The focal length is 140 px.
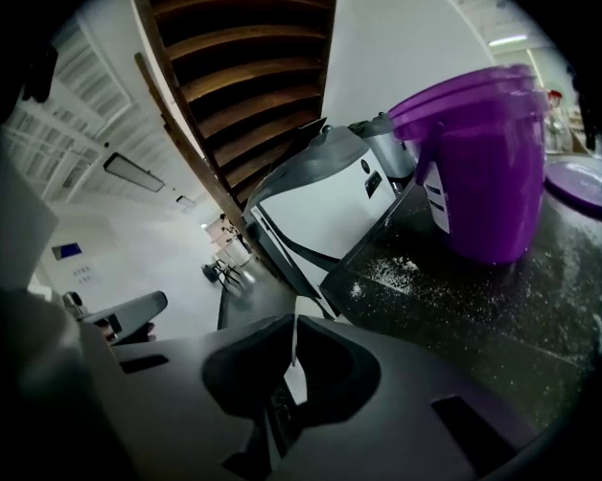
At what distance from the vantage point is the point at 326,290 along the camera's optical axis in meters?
0.20

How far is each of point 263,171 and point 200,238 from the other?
132.78 inches

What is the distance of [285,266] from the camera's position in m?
0.77

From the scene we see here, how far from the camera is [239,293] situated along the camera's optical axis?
2.41 metres

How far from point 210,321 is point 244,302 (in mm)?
595

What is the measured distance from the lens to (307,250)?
20.32 inches

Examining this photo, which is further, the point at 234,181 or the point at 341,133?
the point at 234,181

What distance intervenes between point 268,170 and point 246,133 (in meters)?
0.54

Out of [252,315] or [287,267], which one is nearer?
[287,267]

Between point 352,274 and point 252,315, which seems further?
point 252,315

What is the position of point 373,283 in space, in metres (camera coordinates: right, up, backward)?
(0.091, -0.053, -0.166)

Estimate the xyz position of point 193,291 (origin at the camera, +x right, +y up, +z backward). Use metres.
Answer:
(-1.683, -0.792, -1.861)

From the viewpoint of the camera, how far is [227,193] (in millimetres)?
1282

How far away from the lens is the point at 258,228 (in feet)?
2.19

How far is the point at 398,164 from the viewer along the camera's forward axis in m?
0.73

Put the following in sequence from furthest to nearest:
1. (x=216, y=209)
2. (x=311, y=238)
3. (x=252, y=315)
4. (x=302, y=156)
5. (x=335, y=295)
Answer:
(x=216, y=209), (x=252, y=315), (x=311, y=238), (x=302, y=156), (x=335, y=295)

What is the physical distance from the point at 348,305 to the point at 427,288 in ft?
0.30

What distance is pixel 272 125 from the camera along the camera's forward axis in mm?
1122

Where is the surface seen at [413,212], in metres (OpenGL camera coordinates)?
(0.205, 0.053, -0.223)

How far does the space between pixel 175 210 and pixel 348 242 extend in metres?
4.67

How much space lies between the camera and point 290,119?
118.6 centimetres

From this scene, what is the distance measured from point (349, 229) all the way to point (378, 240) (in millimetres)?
204

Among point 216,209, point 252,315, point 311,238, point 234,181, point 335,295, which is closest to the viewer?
point 335,295
